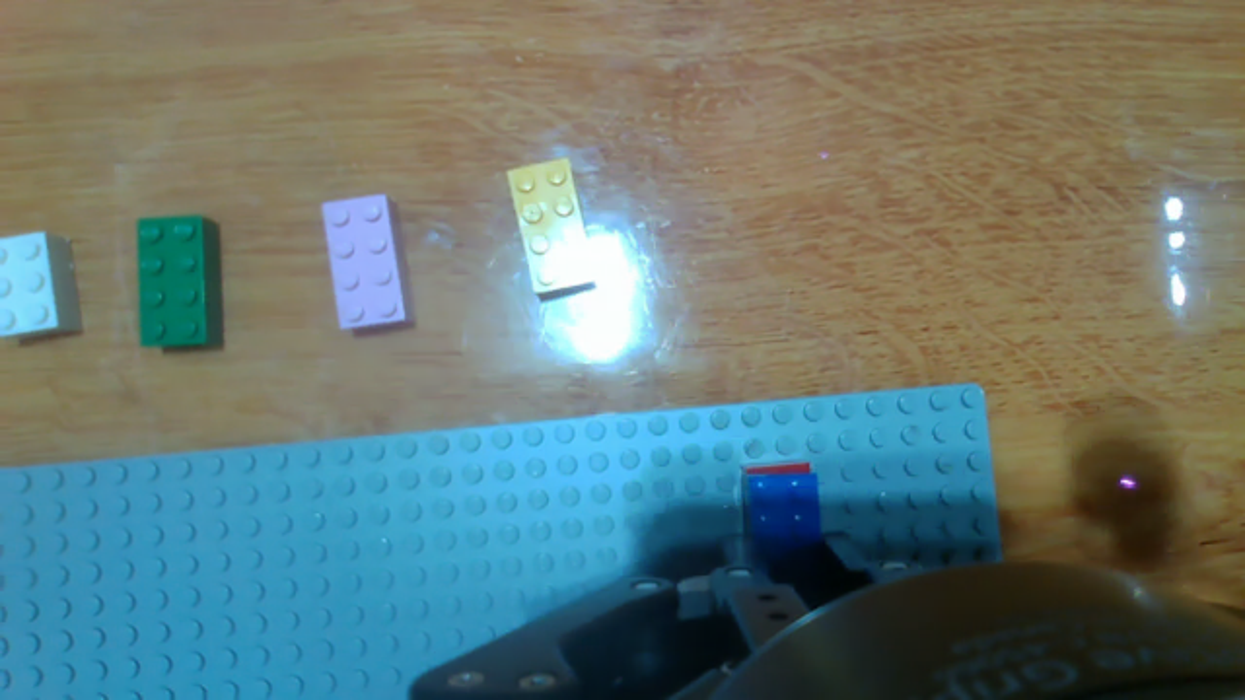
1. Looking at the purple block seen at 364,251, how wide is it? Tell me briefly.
1.8 cm or so.
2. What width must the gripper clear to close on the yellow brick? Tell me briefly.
1.5 cm
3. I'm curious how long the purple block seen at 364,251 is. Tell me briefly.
Looks like 3.2 cm.
